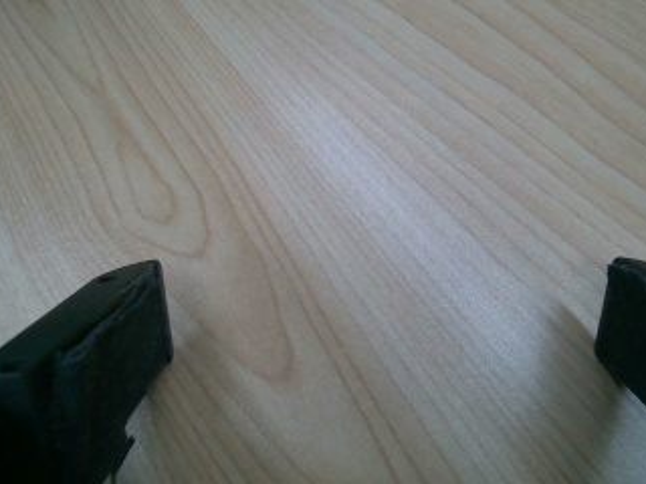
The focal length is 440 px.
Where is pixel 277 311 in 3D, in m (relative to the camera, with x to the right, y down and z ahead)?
(-0.010, 0.016, 0.100)

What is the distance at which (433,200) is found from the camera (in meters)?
0.112

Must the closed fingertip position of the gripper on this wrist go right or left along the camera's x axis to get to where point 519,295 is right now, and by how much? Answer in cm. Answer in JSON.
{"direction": "right", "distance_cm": 3.2}

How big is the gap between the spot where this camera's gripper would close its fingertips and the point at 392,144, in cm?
3.5

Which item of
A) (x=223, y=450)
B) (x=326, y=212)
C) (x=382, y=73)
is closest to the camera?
(x=223, y=450)

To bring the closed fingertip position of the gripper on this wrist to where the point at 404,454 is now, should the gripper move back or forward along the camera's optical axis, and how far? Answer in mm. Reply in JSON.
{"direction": "back", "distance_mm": 27}

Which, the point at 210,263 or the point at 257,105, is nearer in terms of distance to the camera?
the point at 210,263

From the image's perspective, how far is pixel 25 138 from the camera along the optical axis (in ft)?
0.416

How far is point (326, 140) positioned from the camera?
0.401 feet

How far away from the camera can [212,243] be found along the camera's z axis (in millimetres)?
109

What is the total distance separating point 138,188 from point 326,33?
77 millimetres

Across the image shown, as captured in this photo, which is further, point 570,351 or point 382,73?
point 382,73

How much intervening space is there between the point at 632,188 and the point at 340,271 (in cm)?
8.0

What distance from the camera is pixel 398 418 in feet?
0.290

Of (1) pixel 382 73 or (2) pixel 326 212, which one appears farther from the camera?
(1) pixel 382 73

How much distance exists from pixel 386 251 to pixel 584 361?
49mm

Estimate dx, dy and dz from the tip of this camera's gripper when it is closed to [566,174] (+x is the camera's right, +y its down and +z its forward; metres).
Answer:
(0.051, -0.025, 0.002)

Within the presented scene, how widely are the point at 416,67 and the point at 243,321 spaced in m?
0.092

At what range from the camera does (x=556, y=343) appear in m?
0.094

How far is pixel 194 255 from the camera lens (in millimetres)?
107

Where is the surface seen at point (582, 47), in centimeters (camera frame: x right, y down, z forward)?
(8.3, -6.2, 13.6)

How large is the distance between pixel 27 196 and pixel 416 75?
0.114m

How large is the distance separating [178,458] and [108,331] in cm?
3.9

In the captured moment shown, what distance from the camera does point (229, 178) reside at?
0.385ft

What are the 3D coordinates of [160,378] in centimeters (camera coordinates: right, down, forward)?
(-3.4, 2.9, 9.4)

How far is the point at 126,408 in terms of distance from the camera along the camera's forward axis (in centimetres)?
6.9

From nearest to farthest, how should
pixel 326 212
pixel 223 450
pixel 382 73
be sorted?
1. pixel 223 450
2. pixel 326 212
3. pixel 382 73
